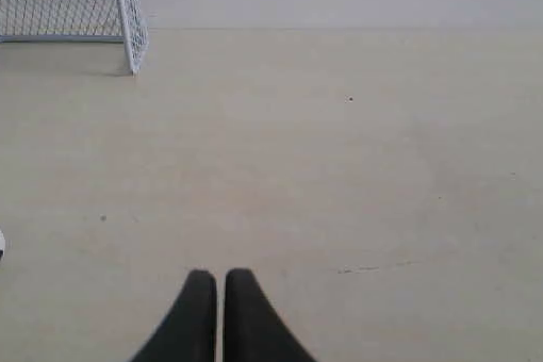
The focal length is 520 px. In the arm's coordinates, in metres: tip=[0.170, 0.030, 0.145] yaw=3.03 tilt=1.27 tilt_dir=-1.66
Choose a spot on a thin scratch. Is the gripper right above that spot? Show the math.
Thin scratch: at (371, 268)
Going straight down, the gripper lands: below the picture
Gap right in the picture ≈ 0.088 m
Gap up in the picture ≈ 0.154 m
Picture right, in the arm's axes = (cos(yaw), sin(yaw)) = (cos(3.03), sin(3.03)) = (-0.994, 0.111)
Picture up, in the arm's axes = (-sin(yaw), cos(yaw)) = (-0.111, -0.994)
Move = gap right × picture right + gap up × picture up = 0.088 × (-0.994, 0.111) + 0.154 × (-0.111, -0.994) = (-0.105, -0.143) m
Target = tip + move = (0.170, 0.030) + (-0.105, -0.143) = (0.065, -0.113) m
Distance to move = √((-0.105)² + (-0.143)²) = 0.177 m
Lined up (within 0.02 m)? 0.177 ≥ 0.02, so no
